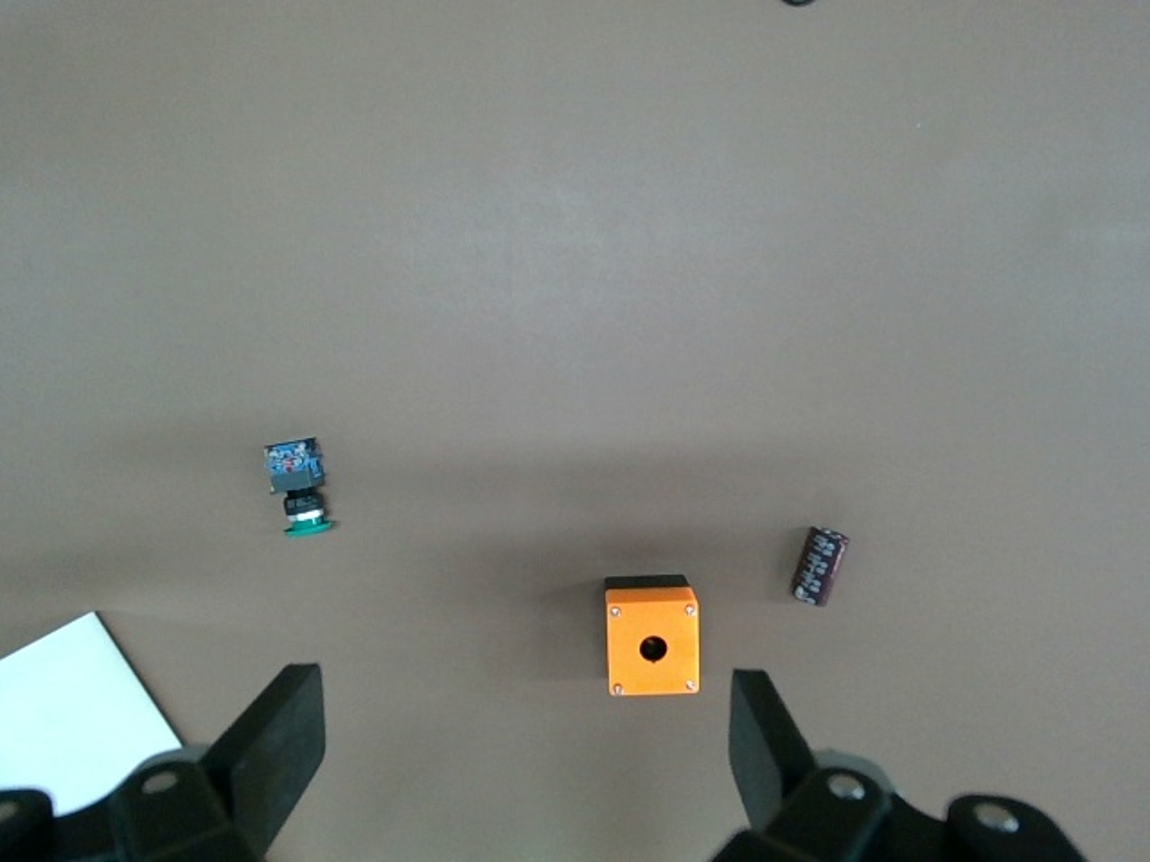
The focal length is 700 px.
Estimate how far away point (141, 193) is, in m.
0.562
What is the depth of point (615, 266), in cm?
56.9
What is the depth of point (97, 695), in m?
0.575
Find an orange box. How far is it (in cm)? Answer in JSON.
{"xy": [653, 609], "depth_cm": 55.0}
